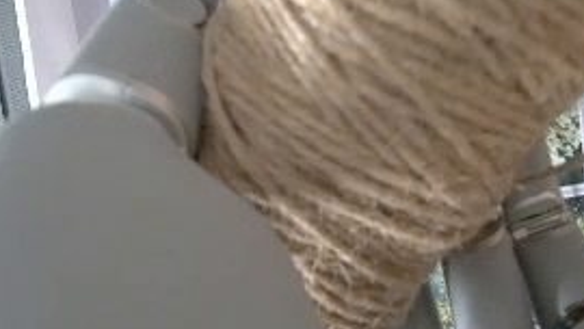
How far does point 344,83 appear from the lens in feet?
0.242

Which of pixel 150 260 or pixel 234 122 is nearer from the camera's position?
pixel 150 260

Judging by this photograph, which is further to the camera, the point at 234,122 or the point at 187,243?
the point at 234,122

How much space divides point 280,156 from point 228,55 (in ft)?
0.058

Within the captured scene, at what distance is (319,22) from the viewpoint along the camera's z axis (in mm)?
73

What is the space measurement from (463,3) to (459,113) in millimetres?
14

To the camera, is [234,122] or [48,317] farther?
[234,122]

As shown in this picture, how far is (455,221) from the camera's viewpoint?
3.16 inches

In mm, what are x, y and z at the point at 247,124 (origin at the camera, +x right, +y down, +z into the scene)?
(-7, -5, 81)

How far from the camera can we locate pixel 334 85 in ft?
0.243

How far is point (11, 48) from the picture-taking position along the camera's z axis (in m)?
1.462

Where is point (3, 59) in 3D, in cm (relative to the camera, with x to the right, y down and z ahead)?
(-77.1, -24.5, 142.7)

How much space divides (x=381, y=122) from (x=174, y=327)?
0.135 ft

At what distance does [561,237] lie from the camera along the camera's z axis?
3.95 inches

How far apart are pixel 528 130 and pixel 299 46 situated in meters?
0.039

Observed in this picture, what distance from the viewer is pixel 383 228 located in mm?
79

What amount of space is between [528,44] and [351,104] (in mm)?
26

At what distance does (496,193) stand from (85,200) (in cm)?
6.3

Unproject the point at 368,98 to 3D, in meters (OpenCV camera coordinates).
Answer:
(0.012, -0.009, 0.073)

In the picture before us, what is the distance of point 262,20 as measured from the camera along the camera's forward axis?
79 mm

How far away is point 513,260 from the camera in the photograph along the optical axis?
0.332 ft
